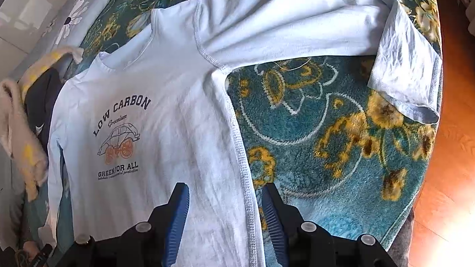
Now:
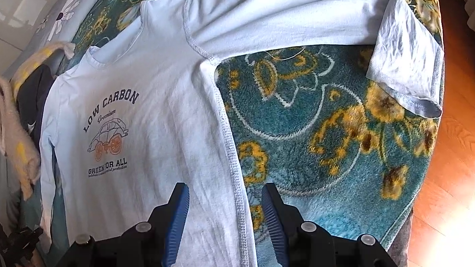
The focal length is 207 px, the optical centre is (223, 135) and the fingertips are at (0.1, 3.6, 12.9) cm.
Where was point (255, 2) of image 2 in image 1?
[264, 14]
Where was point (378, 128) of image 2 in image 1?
[378, 134]
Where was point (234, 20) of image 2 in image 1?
[243, 31]
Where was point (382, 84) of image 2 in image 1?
[382, 93]
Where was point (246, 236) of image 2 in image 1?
[254, 236]
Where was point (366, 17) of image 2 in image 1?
[368, 28]
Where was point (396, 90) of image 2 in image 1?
[396, 98]
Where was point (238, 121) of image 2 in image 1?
[247, 127]
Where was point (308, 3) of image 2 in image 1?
[313, 15]
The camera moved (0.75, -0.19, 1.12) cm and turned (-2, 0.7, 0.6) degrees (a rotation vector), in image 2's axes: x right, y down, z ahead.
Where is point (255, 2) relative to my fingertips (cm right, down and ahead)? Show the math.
Match in image 1: (264, 14)
Lens distortion: too large to triangulate
Depth: about 18.4 cm
Right of the camera: about 3.4 cm
Down from the camera: about -14.0 cm
Offset = (right, down, depth) - fingertips = (3.4, -14.0, 18.4) - (0.1, 3.6, 12.9) = (3.3, -17.6, 5.5) cm
Would the fingertips close on that exact spot? no
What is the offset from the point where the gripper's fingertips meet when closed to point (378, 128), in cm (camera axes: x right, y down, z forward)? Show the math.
Match in image 1: (378, 134)
Lens distortion: too large to triangulate
Depth: about 13.7 cm
Right of the camera: about 12.9 cm
Down from the camera: about -0.6 cm
Offset = (right, down, depth) - fingertips = (12.9, -0.6, 13.7) - (0.1, 3.6, 12.9) = (12.8, -4.2, 0.8) cm
Would the fingertips close on that exact spot? no
